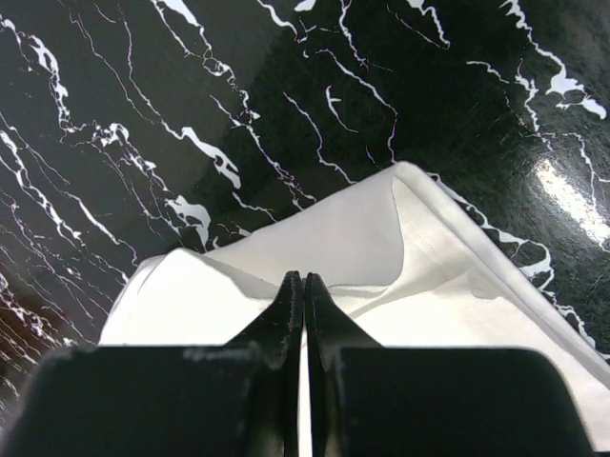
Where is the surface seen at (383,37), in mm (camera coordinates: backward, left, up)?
(-169, -34, 89)

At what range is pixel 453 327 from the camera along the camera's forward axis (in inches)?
8.64

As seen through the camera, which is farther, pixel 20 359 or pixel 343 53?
pixel 20 359

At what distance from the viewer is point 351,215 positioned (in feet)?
0.708

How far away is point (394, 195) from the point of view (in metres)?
0.197

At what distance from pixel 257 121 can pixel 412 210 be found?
0.329 ft

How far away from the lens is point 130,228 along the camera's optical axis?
30.4 centimetres

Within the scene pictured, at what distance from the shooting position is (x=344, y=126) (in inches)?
7.67

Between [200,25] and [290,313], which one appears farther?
[200,25]

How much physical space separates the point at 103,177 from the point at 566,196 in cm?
30.4

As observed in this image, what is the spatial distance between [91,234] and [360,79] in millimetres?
275

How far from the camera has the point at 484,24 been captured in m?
0.152

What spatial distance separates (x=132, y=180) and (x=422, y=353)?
28.7cm

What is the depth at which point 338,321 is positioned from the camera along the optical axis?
95mm

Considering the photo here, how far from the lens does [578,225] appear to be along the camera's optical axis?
0.172 meters

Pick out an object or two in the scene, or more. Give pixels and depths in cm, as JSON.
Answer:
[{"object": "shirt", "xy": [315, 248], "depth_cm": 23.8}]

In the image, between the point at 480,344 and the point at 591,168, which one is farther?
the point at 480,344

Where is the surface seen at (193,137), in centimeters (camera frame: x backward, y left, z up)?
(-23.8, 7.4, 6.1)
